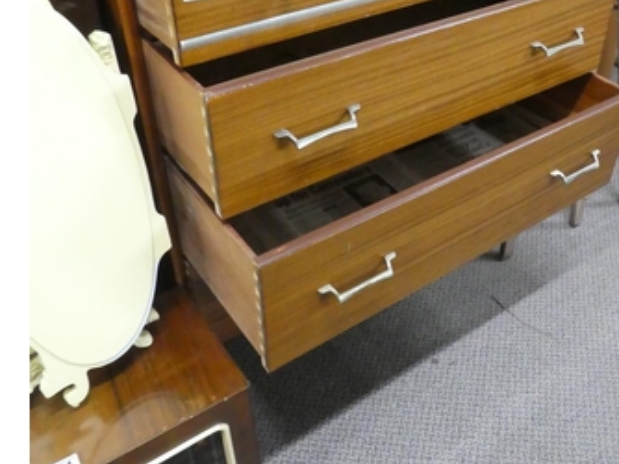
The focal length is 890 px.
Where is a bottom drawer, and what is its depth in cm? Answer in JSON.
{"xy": [401, 216], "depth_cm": 128.5}
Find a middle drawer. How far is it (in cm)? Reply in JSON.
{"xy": [375, 82], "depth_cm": 123.6}
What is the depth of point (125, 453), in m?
1.183
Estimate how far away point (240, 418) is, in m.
1.286
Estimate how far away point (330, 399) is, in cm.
164.0
